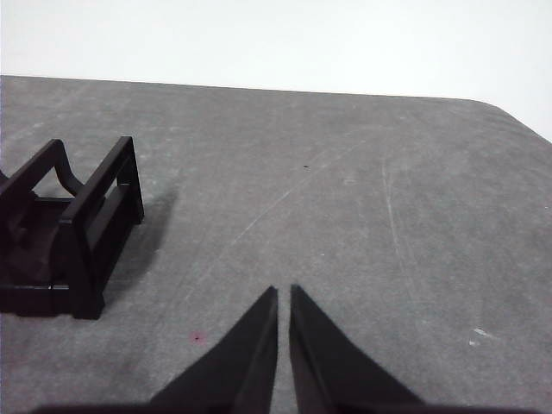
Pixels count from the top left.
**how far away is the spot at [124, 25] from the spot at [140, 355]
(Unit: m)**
around 0.578 metres

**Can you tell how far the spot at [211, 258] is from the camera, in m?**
around 0.313 metres

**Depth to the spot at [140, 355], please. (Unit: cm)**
around 23.5 centimetres

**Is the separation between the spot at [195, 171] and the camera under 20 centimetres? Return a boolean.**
false

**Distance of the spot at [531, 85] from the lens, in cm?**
around 70.1 centimetres

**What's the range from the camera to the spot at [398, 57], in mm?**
around 671 millimetres

